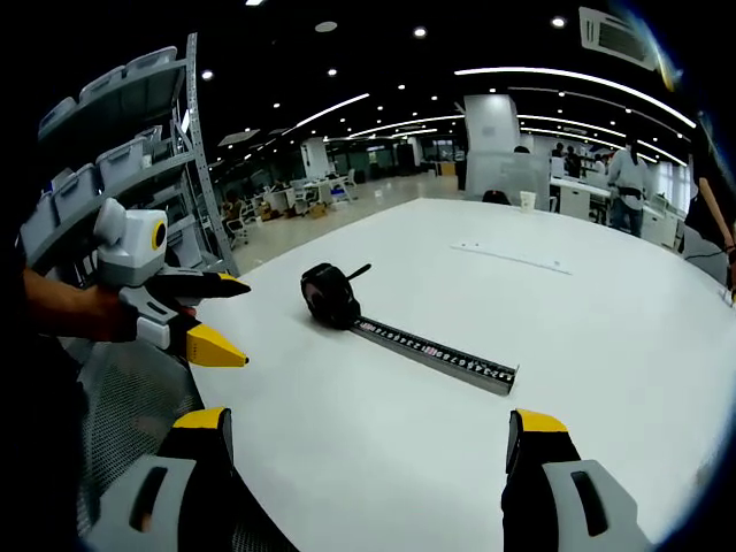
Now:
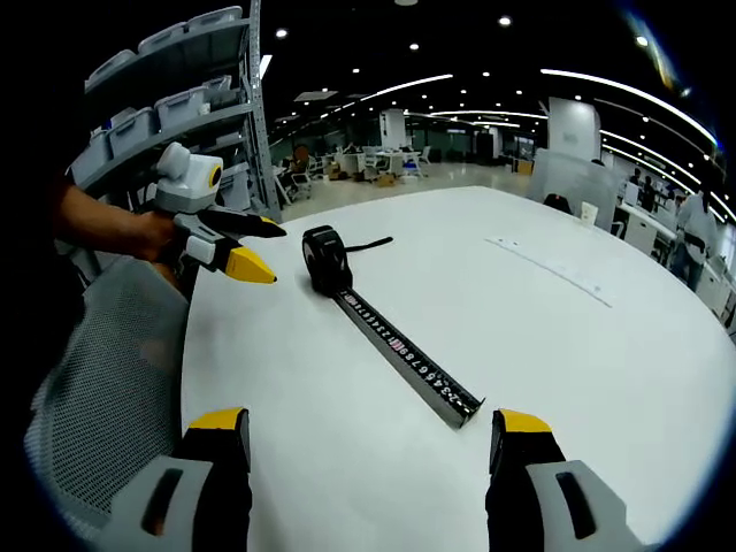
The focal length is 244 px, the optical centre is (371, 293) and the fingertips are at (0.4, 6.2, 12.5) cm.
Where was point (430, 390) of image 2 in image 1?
[475, 376]
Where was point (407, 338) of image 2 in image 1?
[436, 343]
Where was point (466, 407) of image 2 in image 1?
[508, 376]
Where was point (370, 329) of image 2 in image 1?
[402, 346]
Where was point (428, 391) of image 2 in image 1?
[473, 378]
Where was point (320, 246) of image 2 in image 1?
[326, 283]
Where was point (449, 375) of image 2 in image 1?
[483, 359]
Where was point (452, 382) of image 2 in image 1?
[488, 363]
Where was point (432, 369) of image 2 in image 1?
[469, 360]
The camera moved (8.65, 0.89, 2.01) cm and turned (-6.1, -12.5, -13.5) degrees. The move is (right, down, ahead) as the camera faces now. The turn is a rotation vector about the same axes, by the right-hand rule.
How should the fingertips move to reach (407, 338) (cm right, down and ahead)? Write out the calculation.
Match in image 1: (436, 343)
Lens distortion: small
With the camera's turn undone = (436, 343) rotated by (6.1, 12.5, 13.5) degrees = (483, 341)
Disparity in x = 483 - 407 = 76 px
Pixels from centre = 483 - 371 = 112 px
Depth = (focal length · move right - pixels from centre · move ahead) / disparity = (244 · 8.65 - 112 · 2.01) / 76 = (2110.6 - 225.12) / 76 = 1885.48 / 76 = 24.8 cm
Right of the camera ≈ 3.7 cm
Down from the camera ≈ 4.7 cm
From the fingertips = (right, down, depth) - fingertips = (3.7, 4.7, 24.8) - (0.4, 6.2, 12.5) = (3.3, -1.5, 12.3) cm
Between the fingers? no
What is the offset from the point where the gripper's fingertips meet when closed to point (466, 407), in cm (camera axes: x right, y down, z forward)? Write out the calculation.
Match in image 1: (508, 376)
Lens distortion: too large to triangulate
Depth ≈ 16.9 cm
Right of the camera ≈ 7.6 cm
Down from the camera ≈ 9.1 cm
From the fingertips = (right, down, depth) - fingertips = (7.6, 9.1, 16.9) - (0.4, 6.2, 12.5) = (7.2, 2.9, 4.4) cm
Between the fingers? no
